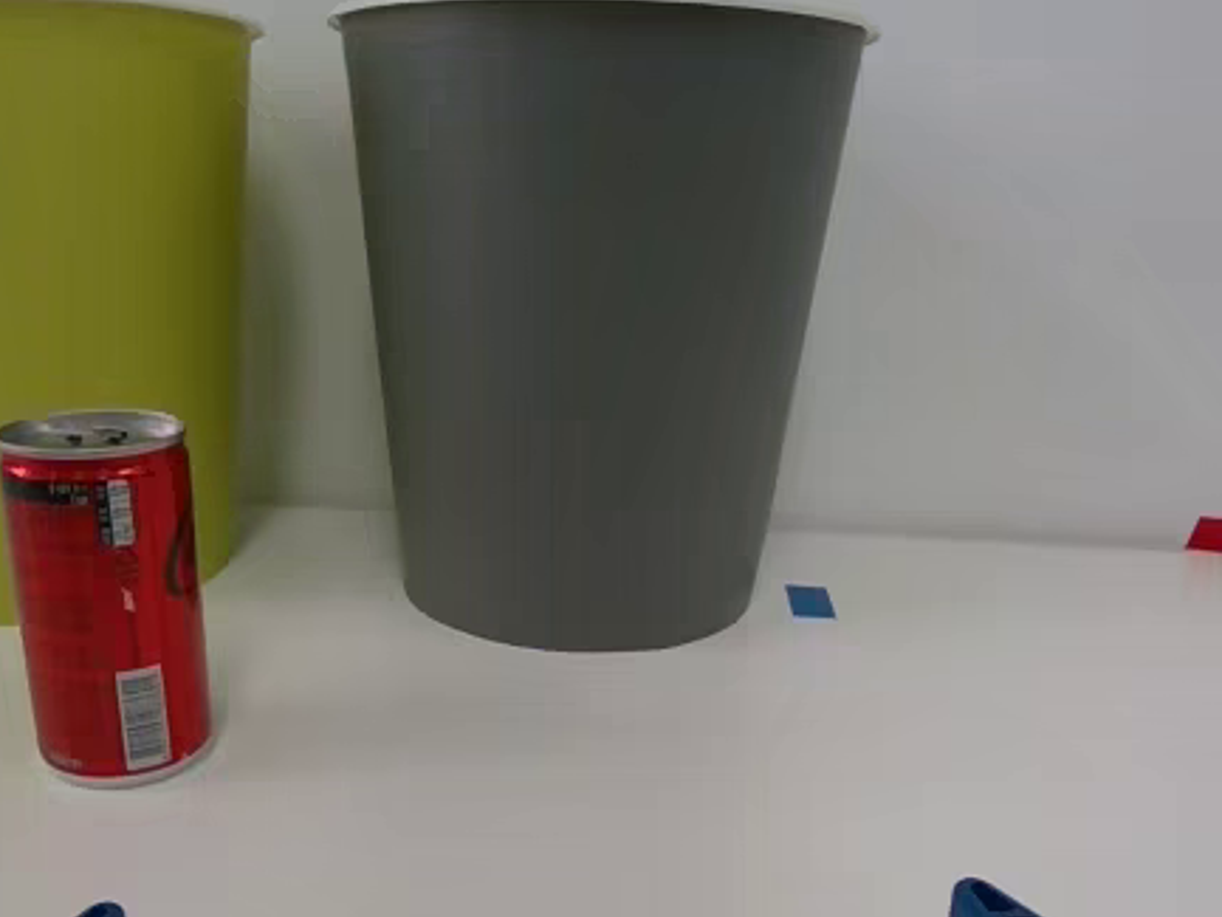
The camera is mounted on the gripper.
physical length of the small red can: 11.1 centimetres
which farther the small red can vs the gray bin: the gray bin
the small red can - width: 4.9 centimetres
